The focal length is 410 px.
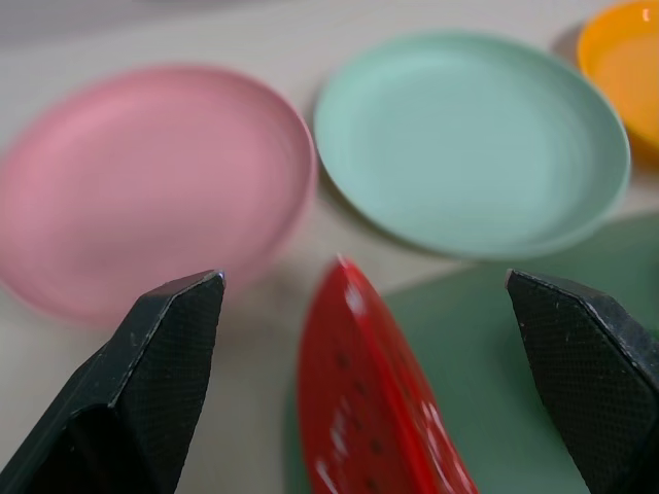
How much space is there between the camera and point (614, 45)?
13.59 inches

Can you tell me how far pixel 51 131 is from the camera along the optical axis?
0.271 meters

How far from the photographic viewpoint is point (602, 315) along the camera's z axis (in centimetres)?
6.9

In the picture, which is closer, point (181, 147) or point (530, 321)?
point (530, 321)

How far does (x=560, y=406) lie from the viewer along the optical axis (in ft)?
0.258

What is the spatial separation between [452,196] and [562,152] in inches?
3.50

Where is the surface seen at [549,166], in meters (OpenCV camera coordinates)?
(0.153, -0.058, 0.281)

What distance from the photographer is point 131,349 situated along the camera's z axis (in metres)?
0.063

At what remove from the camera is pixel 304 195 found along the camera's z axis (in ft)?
0.816

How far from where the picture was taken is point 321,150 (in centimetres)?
26.6

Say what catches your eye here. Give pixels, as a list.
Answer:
- watermelon (371,412)

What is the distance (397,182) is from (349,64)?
105 mm

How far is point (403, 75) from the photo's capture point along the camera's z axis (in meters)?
0.323

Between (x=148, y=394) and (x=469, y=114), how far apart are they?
30.9 cm

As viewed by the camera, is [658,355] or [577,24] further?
[577,24]

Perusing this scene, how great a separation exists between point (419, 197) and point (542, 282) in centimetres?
18.8

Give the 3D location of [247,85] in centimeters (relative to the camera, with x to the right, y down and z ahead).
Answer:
(-5.9, -11.7, 29.0)

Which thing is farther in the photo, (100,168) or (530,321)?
(100,168)
